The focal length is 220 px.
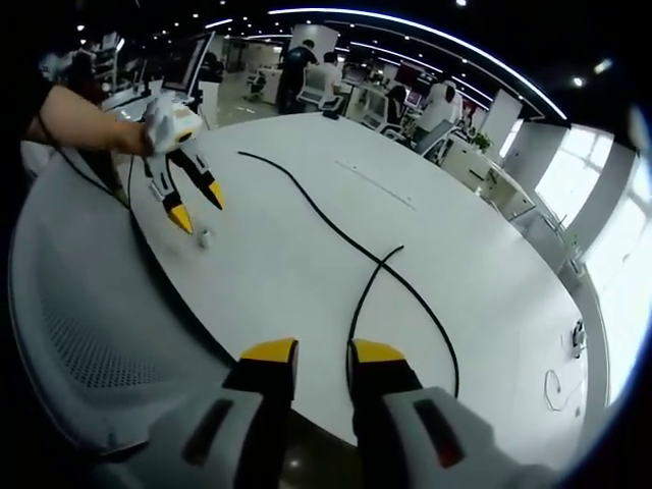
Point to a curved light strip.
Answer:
[387,17]

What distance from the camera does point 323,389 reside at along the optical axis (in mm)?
231

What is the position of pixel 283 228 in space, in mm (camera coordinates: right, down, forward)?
(-81, -34, 400)

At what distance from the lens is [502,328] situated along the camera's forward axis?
1.200 feet

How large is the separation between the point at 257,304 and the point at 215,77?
209.31 inches

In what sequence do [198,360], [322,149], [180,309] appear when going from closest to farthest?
[198,360] < [180,309] < [322,149]

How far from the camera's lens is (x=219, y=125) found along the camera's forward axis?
238.6 centimetres

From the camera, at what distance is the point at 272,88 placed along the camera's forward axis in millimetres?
3193

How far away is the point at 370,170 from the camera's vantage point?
0.67 metres

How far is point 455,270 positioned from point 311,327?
379 millimetres

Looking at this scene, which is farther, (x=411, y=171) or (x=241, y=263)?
(x=411, y=171)

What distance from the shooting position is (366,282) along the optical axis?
0.37 m

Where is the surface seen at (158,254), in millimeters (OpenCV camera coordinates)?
(-287, 13, 286)

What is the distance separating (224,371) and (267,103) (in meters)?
4.59

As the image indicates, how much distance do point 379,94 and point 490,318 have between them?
2778 millimetres

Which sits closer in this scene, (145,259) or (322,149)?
(145,259)

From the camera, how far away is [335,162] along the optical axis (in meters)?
0.65

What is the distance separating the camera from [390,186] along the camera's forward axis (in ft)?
2.08
